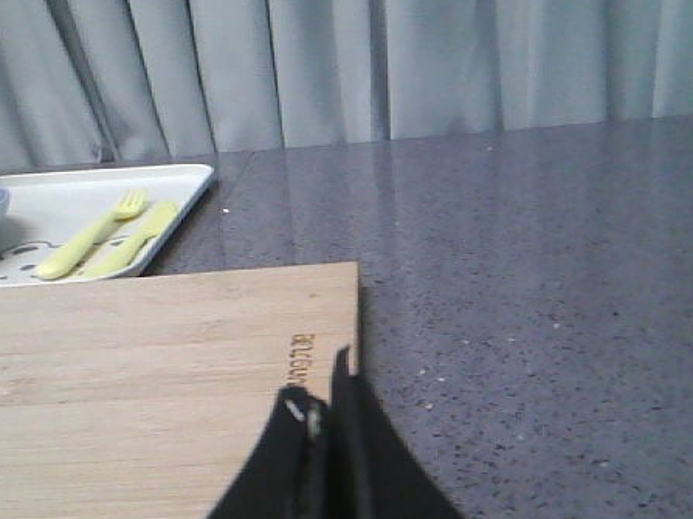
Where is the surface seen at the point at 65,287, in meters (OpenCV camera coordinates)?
(-0.158, 0.016, 0.424)

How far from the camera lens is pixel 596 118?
75.4cm

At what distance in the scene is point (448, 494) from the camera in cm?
26.5

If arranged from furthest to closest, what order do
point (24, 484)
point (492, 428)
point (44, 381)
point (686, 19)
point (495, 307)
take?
point (686, 19)
point (495, 307)
point (44, 381)
point (492, 428)
point (24, 484)

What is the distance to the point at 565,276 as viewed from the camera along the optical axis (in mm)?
427

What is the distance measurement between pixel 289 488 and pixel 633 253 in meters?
0.406

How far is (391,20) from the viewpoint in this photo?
72.0cm

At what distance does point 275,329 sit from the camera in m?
0.354

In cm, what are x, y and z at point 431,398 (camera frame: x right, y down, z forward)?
(3.5, 5.8, 32.1)

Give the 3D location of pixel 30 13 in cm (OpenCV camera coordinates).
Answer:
(-30.4, -23.7, 71.9)

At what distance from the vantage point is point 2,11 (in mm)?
731

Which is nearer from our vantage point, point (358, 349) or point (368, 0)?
point (358, 349)

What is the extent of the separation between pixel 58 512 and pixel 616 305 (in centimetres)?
27.3

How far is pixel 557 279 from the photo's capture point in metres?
0.423

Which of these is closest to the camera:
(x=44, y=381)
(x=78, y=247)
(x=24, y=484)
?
(x=24, y=484)

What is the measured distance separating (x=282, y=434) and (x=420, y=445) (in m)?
0.205

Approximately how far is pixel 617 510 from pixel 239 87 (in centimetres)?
59.9

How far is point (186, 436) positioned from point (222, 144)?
0.542 metres

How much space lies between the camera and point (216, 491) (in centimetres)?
25.0

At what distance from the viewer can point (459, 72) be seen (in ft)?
2.479

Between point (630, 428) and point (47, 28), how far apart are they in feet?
2.134

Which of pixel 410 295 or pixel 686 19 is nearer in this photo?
pixel 410 295
